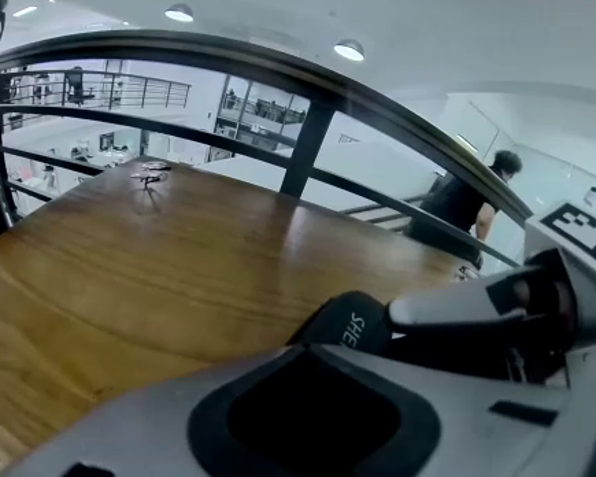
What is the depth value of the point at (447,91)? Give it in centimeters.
Around 229 cm

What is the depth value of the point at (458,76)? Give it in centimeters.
Around 194 cm

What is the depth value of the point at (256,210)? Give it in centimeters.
Around 34 cm

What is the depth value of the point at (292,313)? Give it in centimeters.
Around 19 cm

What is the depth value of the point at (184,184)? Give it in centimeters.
Around 33 cm

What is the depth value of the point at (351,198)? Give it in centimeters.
Around 219 cm

